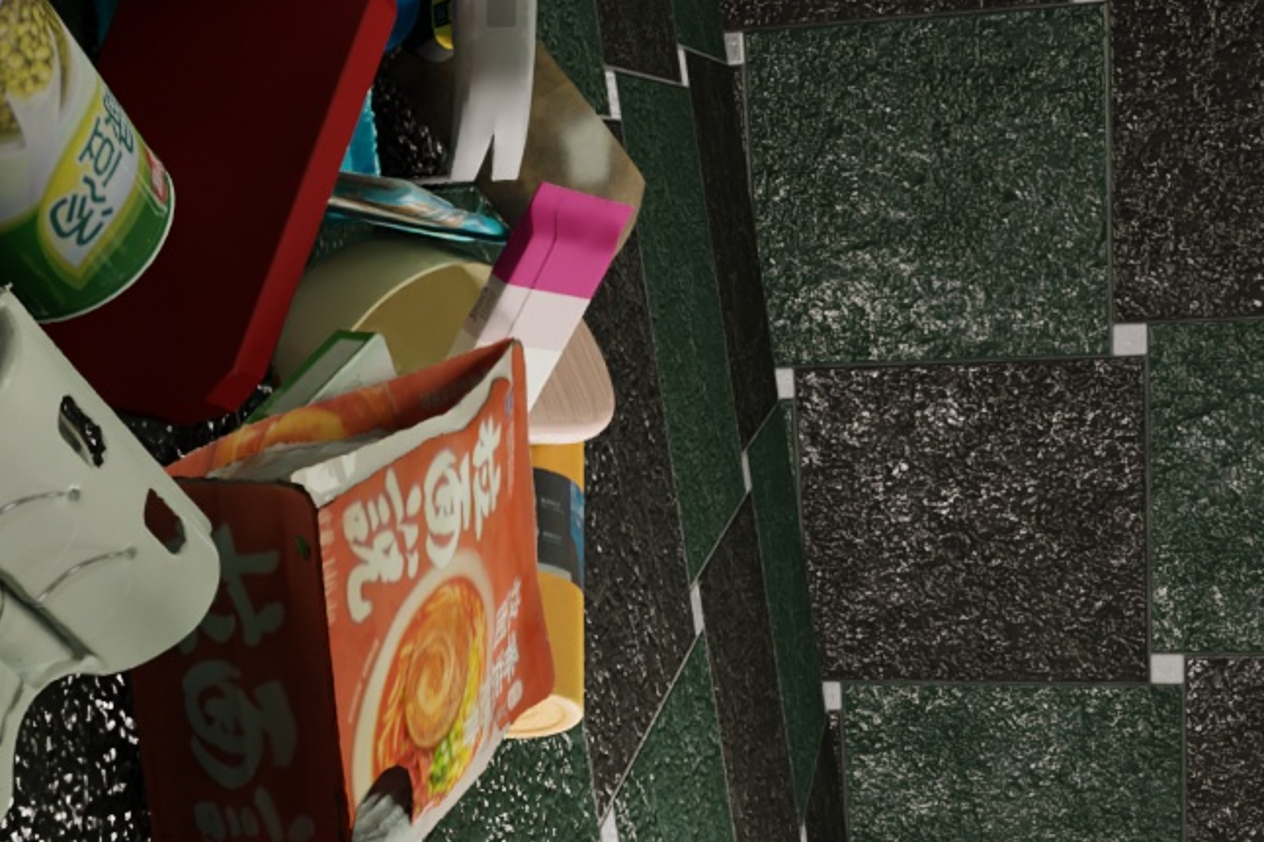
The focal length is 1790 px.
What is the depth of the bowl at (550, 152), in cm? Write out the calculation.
Edge pixels: (384, 138), (641, 172)
True span ≈ 14.0 cm
Span in pixels = √((641 - 384)² + (172 - 138)²) = 259 px
Distance from the camera = focal length × true span / span in pixels = 1790 × 14.0 / 259 = 96.8 cm
